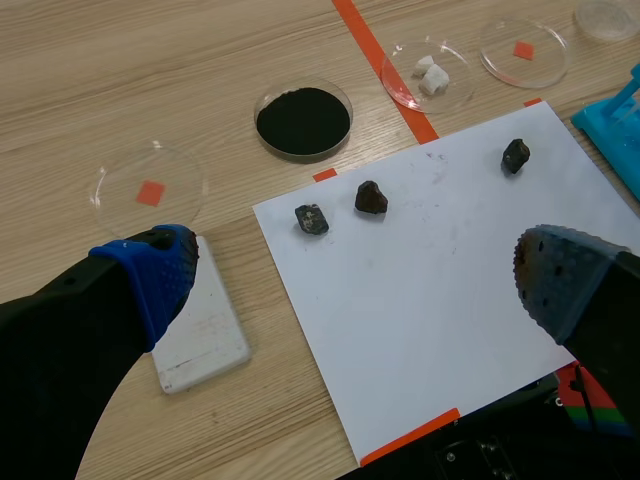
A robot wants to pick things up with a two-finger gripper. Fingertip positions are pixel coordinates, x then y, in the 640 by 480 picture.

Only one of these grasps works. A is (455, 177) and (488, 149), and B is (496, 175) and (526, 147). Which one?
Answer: B

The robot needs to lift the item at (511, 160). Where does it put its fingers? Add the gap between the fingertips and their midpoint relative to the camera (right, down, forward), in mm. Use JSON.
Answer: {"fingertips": [[490, 147], [532, 174]], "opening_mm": 42, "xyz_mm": [165, -76, 344]}

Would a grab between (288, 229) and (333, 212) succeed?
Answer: Yes

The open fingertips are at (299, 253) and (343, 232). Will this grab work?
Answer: No

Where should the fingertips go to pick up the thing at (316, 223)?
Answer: [[305, 198], [314, 250]]

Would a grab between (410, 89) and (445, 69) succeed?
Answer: Yes

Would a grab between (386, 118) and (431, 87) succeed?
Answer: No

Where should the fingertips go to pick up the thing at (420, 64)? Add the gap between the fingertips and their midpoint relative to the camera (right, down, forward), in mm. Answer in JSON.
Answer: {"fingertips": [[405, 93], [449, 66]], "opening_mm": 60, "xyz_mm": [101, -163, 379]}

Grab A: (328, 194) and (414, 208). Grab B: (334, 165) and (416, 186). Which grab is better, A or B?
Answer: A

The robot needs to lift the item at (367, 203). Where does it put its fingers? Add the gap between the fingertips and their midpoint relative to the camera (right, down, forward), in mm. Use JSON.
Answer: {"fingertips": [[342, 194], [400, 210]], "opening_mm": 49, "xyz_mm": [40, -37, 325]}

